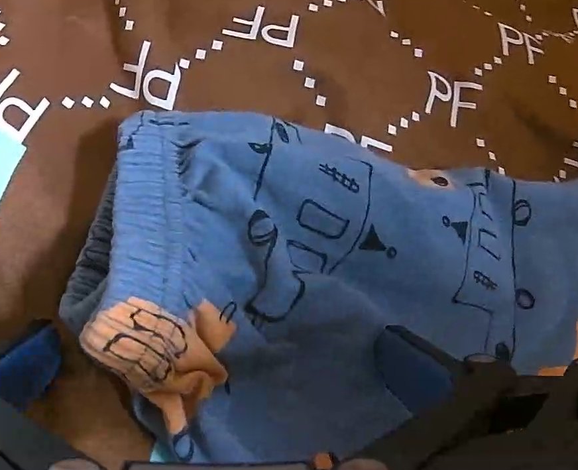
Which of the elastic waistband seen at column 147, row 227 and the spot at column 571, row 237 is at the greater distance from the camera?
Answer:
The spot at column 571, row 237.
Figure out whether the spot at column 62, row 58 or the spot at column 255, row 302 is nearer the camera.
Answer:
The spot at column 255, row 302 is closer to the camera.
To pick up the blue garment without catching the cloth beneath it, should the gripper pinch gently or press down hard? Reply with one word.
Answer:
Pinch
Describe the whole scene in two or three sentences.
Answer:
A blue piece of clothing with black line drawings and some orange patches lies on a brown cloth printed with white letters and dotted lines. One end of the clothing is gathered with elastic. Dark gripper parts with blue tips reach in from the lower edges of the view.
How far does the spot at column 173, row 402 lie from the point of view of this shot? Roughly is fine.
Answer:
That's 116 mm.
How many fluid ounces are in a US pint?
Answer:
16 fluid ounces
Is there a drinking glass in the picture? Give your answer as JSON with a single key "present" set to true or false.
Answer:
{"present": false}
